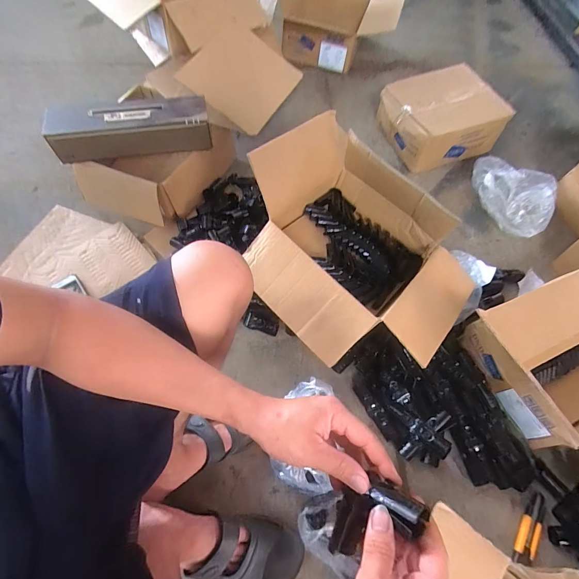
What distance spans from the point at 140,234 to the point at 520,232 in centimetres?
109.1

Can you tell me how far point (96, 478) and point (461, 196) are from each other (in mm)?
1155

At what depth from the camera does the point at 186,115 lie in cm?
84.6

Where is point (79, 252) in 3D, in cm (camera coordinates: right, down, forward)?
(-57.9, -10.2, 89.9)

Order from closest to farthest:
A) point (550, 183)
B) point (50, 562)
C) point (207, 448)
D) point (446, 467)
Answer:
point (50, 562) < point (207, 448) < point (446, 467) < point (550, 183)

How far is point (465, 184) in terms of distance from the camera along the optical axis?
1.071 meters

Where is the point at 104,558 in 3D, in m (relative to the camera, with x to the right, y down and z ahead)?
(-0.209, 0.304, 0.369)

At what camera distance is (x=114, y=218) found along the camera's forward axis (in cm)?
96.3

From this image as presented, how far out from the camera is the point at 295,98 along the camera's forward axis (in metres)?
1.182

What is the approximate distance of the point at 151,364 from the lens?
345 millimetres

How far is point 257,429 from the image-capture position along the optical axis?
33.9cm

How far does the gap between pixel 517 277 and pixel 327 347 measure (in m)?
0.623

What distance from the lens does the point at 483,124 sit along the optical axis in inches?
40.94

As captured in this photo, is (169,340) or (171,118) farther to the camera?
(171,118)

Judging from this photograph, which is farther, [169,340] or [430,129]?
[430,129]

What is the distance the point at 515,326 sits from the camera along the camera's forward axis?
2.310 feet

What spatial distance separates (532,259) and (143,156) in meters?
1.159

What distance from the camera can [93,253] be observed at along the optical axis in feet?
2.951

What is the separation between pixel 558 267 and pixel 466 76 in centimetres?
72.3

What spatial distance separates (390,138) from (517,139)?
52.8 cm

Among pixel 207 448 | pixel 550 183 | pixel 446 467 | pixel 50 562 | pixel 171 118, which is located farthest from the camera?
pixel 550 183

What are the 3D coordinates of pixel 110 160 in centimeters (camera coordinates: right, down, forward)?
(-49.8, -35.9, 90.8)

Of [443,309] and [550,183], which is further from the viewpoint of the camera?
[550,183]
